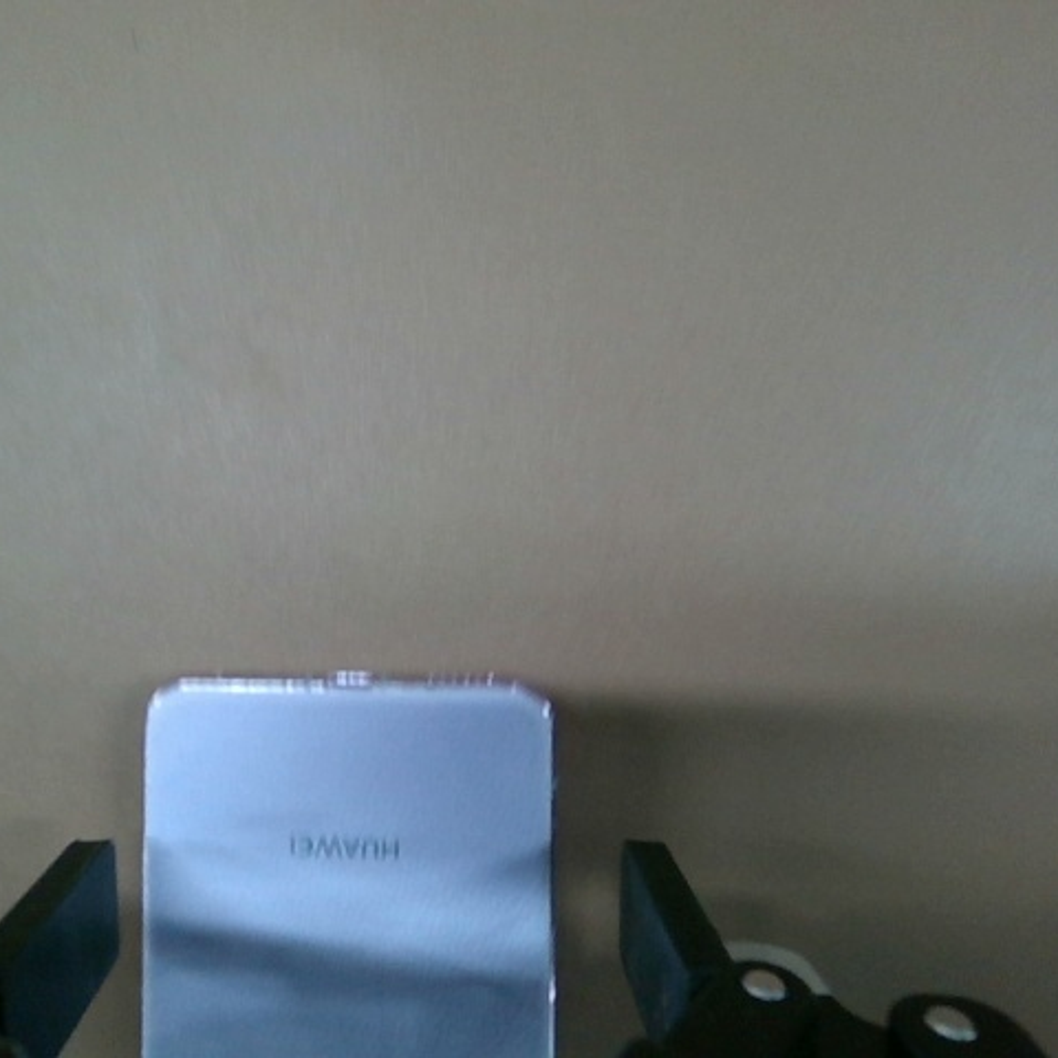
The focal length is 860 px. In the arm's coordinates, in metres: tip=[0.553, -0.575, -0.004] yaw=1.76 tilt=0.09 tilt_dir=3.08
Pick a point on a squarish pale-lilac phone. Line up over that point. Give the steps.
Squarish pale-lilac phone: at (349, 871)
Going straight down, the gripper lands at: (369, 861)
Offset right in the picture: about -0.003 m
Offset up in the picture: about 0.004 m
Picture right, in the arm's axes = (cos(yaw), sin(yaw)) = (cos(1.76), sin(1.76)) = (-0.188, 0.982)
Picture up, in the arm's axes = (-sin(yaw), cos(yaw)) = (-0.982, -0.188)
Move = offset right * picture right + offset up * picture up = -0.003 * (-0.188, 0.982) + 0.004 * (-0.982, -0.188) = (-0.003, -0.004) m
New position = tip + move = (0.553, -0.575) + (-0.003, -0.004) = (0.550, -0.579) m
Length of the move = sqrt((-0.003)^2 + (-0.004)^2) = 0.005 m
Already lined up (within 0.02 m)? 0.005 < 0.02, so yes
